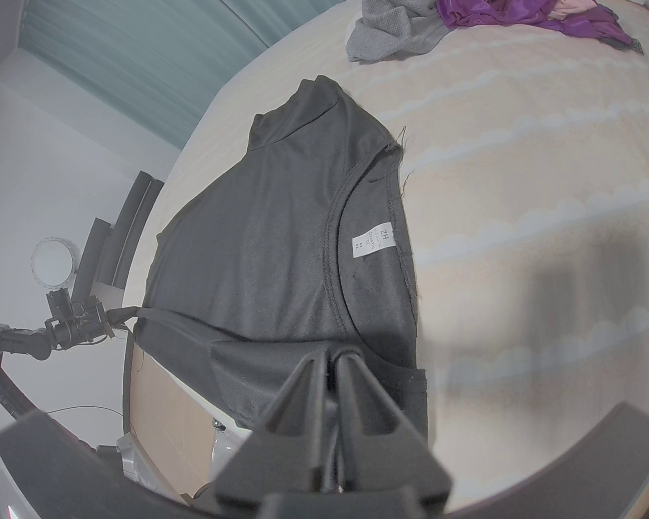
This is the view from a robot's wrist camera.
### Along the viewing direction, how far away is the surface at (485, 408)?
8.6 cm

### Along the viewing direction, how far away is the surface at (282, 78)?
40.1 cm

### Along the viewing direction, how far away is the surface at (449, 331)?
11.2 cm

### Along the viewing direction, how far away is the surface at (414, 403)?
10.2 cm

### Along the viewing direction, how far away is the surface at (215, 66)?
111.9 cm

